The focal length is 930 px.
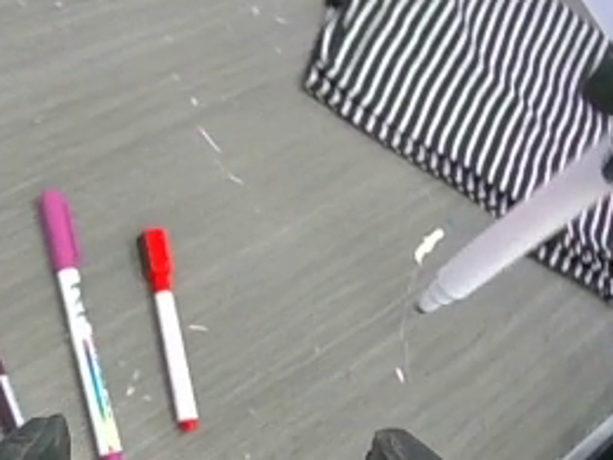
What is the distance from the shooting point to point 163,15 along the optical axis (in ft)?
1.80

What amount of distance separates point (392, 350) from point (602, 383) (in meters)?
0.16

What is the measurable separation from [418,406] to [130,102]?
0.23 meters

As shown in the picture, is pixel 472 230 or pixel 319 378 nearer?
pixel 319 378

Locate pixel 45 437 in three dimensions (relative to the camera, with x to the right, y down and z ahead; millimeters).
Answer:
(-37, 29, 127)

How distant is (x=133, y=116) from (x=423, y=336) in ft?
0.68

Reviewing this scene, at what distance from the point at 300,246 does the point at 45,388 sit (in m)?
0.17

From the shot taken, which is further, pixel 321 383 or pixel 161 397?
pixel 321 383

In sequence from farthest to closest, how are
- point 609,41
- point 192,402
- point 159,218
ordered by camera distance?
1. point 609,41
2. point 159,218
3. point 192,402

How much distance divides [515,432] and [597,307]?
4.89 inches

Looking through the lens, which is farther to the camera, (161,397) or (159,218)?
(159,218)

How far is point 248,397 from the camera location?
0.47 m

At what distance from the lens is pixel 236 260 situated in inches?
19.79

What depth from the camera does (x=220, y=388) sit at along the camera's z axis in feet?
1.53

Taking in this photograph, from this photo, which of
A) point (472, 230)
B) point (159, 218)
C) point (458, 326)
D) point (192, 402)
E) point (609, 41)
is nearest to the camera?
point (192, 402)

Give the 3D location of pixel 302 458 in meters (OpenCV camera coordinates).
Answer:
(-0.002, 0.119, 0.472)

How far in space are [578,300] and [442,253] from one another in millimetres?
109

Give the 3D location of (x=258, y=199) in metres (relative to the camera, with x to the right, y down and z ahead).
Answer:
(-0.028, -0.016, 0.526)

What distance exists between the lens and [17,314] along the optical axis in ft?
1.40

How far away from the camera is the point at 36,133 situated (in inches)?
18.67

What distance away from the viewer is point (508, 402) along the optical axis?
1.823 ft

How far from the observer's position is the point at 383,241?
0.56 meters

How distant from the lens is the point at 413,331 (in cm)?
54.2
